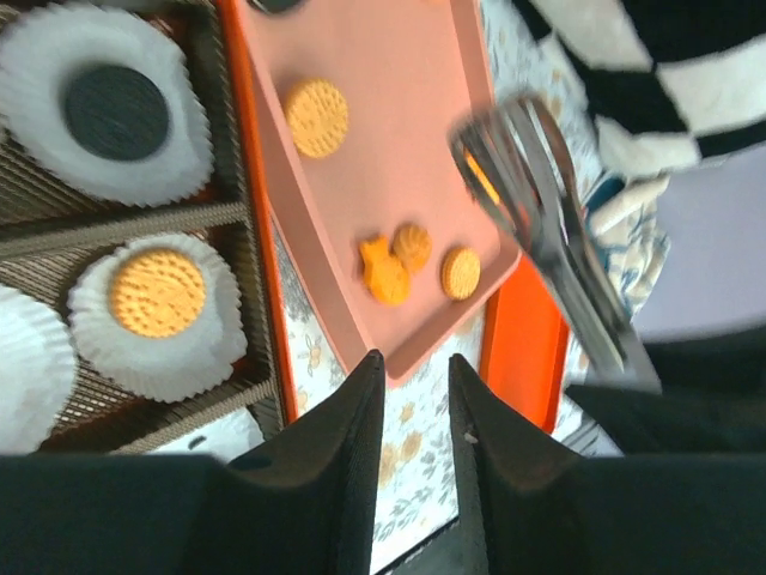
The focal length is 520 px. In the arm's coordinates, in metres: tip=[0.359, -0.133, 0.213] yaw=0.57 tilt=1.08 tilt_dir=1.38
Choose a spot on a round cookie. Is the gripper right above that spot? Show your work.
Round cookie: at (159, 292)
Where the gripper would land: (133, 290)
Offset right in the image ≈ 0.013 m
Offset up in the image ≈ -0.004 m
Image right, in the arm's axes = (cos(yaw), sin(yaw)) = (cos(0.57), sin(0.57)) = (0.842, 0.540)
Image up, in the arm's axes = (-sin(yaw), cos(yaw)) = (-0.540, 0.842)
Move = offset right × image right + offset up × image up = 0.013 × (0.842, 0.540) + (-0.004) × (-0.540, 0.842) = (0.013, 0.004) m
New position = tip + move = (0.359, -0.133) + (0.013, 0.004) = (0.372, -0.129) m
Distance to move = √(0.013² + 0.004²) = 0.014 m
Lined up (within 0.02 m)? 0.014 < 0.02, so yes
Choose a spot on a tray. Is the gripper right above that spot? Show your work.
Tray: at (364, 44)
Where the gripper would land: (133, 290)
Offset right in the image ≈ 0.164 m
Offset up in the image ≈ 0.152 m
Image right, in the arm's axes = (cos(yaw), sin(yaw)) = (cos(0.57), sin(0.57)) = (0.842, 0.540)
Image up, in the arm's axes = (-sin(yaw), cos(yaw)) = (-0.540, 0.842)
Move = offset right × image right + offset up × image up = 0.164 × (0.842, 0.540) + 0.152 × (-0.540, 0.842) = (0.056, 0.217) m
New position = tip + move = (0.359, -0.133) + (0.056, 0.217) = (0.415, 0.084) m
Distance to move = √(0.056² + 0.217²) = 0.224 m
Lined up (within 0.02 m)? 0.224 ≥ 0.02, so no
